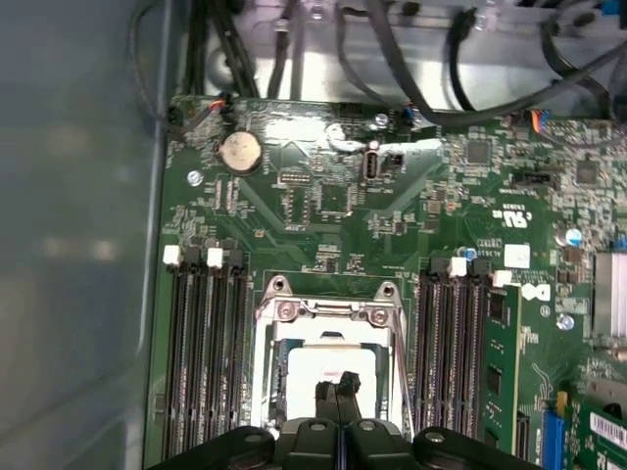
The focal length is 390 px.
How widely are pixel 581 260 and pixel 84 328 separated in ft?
0.769

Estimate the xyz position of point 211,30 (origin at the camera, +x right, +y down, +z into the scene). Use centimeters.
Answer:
(-5.8, -12.0, 22.1)

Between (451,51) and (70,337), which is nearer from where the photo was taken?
(70,337)

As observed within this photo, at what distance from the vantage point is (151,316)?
196 mm

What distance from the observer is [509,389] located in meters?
0.170

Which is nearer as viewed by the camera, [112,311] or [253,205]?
[112,311]

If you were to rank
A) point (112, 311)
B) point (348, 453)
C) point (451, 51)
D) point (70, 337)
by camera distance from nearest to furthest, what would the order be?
point (348, 453) < point (70, 337) < point (112, 311) < point (451, 51)

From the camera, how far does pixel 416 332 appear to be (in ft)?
0.650

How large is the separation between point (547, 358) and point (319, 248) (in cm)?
13.2

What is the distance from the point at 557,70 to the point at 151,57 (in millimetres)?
203

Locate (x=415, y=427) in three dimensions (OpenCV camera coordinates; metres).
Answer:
(0.053, 0.095, 0.195)

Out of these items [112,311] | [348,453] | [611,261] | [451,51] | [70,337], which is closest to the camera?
[348,453]

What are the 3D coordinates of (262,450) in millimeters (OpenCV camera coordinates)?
(-12, 52, 96)

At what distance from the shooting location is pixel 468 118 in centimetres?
19.5

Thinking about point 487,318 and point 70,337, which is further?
point 487,318

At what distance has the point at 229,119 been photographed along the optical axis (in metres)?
0.201

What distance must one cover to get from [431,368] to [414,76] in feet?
0.525

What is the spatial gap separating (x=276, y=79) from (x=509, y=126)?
130mm

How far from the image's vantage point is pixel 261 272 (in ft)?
0.657

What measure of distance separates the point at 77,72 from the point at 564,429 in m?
0.258

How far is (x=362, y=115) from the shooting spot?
204 mm

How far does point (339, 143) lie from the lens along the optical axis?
204mm

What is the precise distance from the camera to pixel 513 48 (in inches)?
8.70
